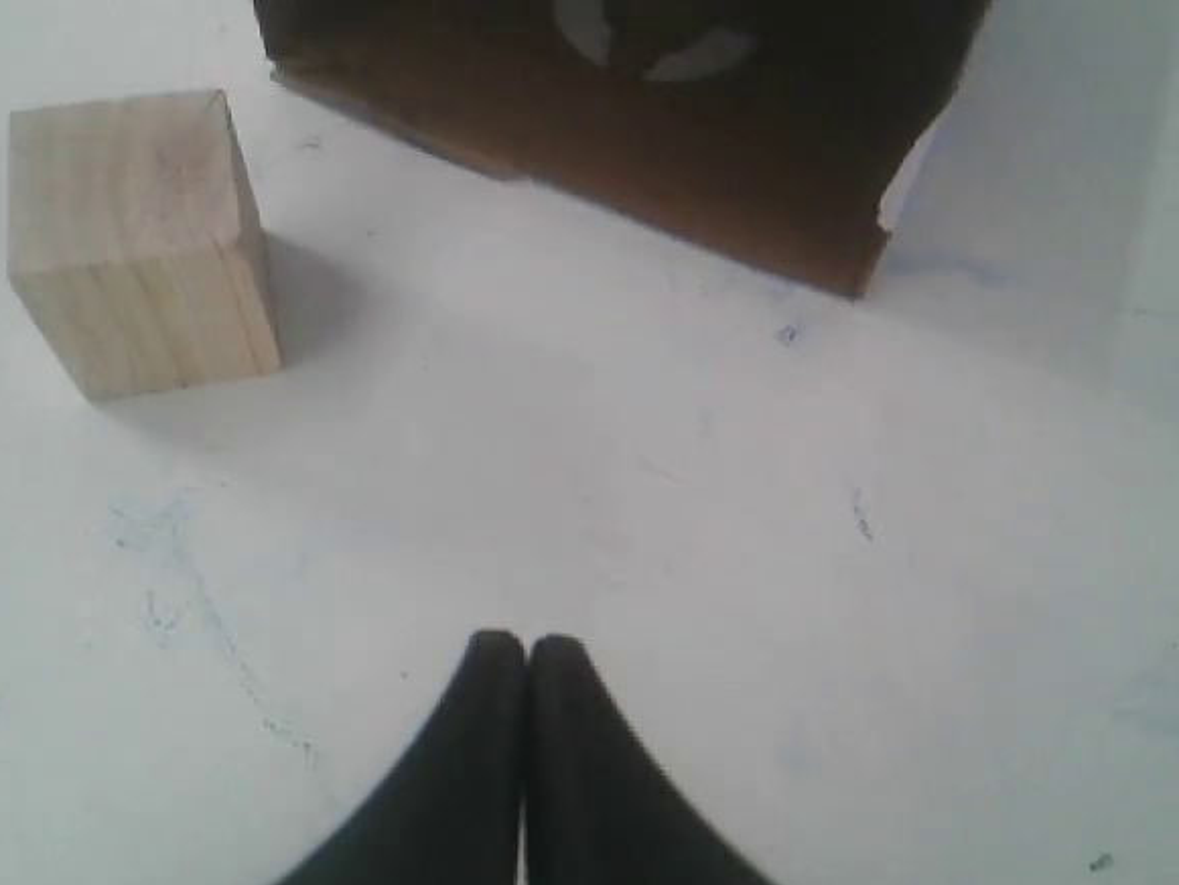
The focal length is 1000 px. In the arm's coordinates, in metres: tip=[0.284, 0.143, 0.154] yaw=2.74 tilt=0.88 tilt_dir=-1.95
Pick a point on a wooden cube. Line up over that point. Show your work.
Wooden cube: pixel (141, 242)
Spot straight below the gripper: (527, 875)
Error right in the picture ≈ -0.103 m
Error up in the picture ≈ 0.145 m
Picture right, in the arm's axes = (cos(yaw), sin(yaw)) = (cos(2.74), sin(2.74)) = (-0.920, 0.391)
Picture up, in the arm's axes = (-sin(yaw), cos(yaw)) = (-0.391, -0.920)
Move = error right × picture right + error up × picture up = -0.103 × (-0.920, 0.391) + 0.145 × (-0.391, -0.920) = (0.038, -0.174) m
Goal = tip + move = (0.284, 0.143) + (0.038, -0.174) = (0.322, -0.031) m
Distance to move = √(0.038² + (-0.174)²) = 0.178 m
Lined up to begin with (within 0.02 m)? 0.178 ≥ 0.02, so no
